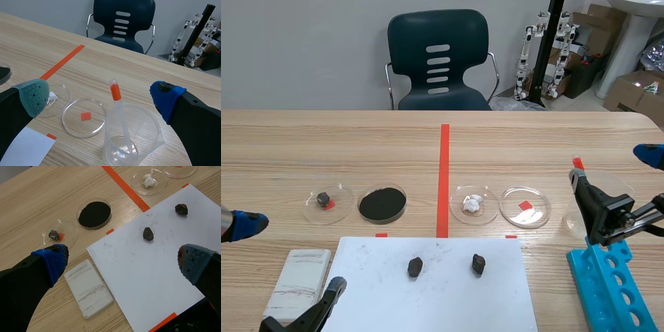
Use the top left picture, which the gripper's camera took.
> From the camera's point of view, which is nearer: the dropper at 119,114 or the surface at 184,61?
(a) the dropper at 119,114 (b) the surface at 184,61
(a) the dropper at 119,114
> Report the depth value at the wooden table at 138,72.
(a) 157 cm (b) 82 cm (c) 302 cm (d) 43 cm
(d) 43 cm
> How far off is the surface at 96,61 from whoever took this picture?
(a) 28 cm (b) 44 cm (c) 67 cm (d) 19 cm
(b) 44 cm
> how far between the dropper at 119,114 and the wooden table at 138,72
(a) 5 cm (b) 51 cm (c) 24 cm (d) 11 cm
(c) 24 cm
